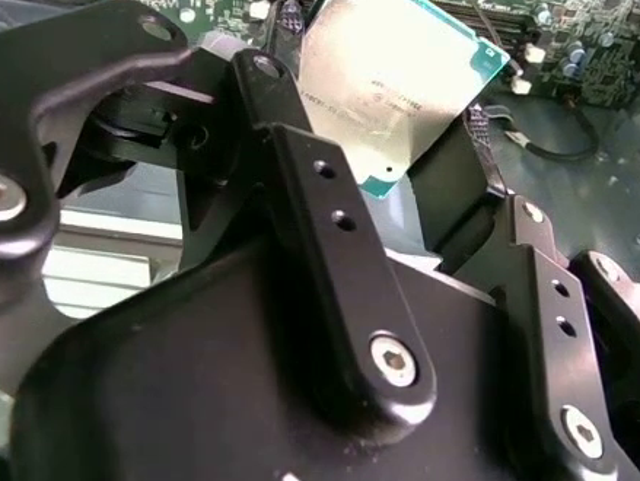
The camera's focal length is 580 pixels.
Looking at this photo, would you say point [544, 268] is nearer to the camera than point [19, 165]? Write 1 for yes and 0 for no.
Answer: 0
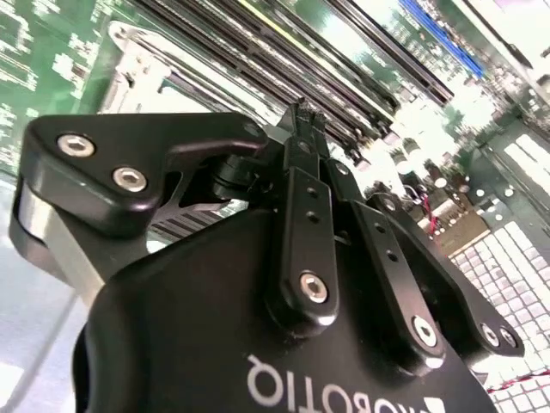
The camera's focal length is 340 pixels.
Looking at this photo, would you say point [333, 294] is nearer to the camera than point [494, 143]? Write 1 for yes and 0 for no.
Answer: 1
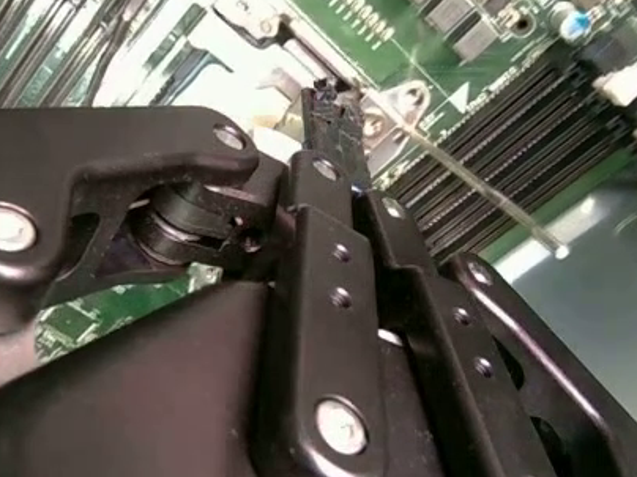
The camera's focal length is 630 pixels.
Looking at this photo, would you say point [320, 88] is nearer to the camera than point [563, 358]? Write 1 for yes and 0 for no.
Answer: 0
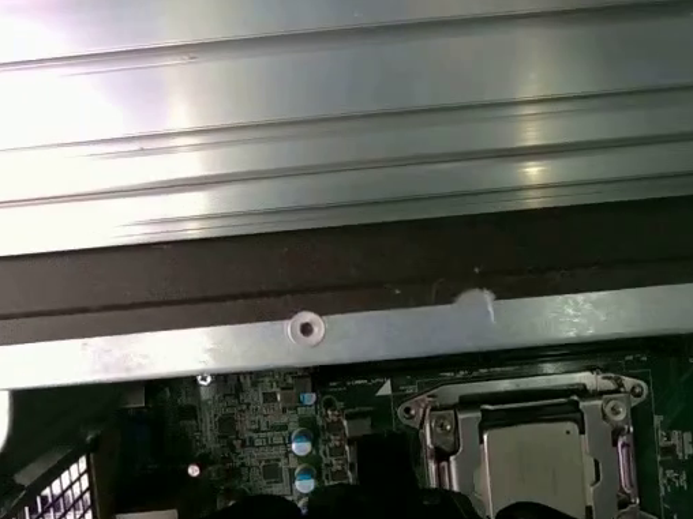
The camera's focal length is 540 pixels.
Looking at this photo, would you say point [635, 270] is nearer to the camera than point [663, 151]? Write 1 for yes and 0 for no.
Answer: 1
